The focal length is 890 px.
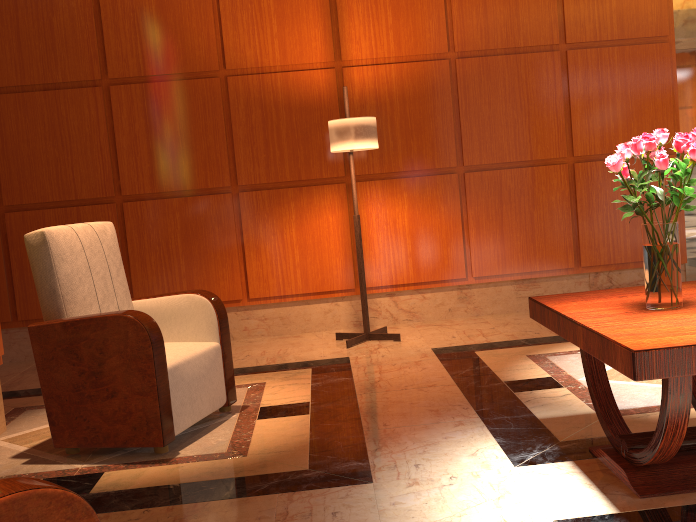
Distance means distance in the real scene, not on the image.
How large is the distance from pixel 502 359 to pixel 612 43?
2.72m

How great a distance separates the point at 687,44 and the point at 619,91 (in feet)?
2.02

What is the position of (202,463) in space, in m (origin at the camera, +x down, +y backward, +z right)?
(0.79, -3.50, -0.57)

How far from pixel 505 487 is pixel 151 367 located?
1.52 meters

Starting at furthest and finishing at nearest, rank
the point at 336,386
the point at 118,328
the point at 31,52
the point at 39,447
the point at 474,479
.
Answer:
the point at 31,52
the point at 336,386
the point at 39,447
the point at 118,328
the point at 474,479

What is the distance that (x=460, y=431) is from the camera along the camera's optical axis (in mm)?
3585

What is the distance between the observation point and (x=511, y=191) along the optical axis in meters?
6.31

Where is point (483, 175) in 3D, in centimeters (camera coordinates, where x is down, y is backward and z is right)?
(-61, -629, 97)

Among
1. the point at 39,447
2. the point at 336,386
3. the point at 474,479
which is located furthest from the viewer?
the point at 336,386

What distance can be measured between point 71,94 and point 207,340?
275cm

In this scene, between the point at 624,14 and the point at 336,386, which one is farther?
the point at 624,14

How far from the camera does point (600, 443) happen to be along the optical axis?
3253 millimetres

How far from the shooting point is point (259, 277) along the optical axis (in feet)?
20.6

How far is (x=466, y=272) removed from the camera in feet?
20.9

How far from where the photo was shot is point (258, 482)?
3.20 m

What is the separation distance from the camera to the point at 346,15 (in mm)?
6164

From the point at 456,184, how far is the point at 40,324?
3.38 m

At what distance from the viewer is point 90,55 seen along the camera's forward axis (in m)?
6.13

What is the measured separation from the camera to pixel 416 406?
4.05m

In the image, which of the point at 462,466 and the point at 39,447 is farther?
the point at 39,447

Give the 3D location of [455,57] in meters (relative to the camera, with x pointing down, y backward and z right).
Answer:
(-1.44, -6.23, 0.76)

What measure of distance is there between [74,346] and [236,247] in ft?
8.67

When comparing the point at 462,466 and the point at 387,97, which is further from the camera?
the point at 387,97
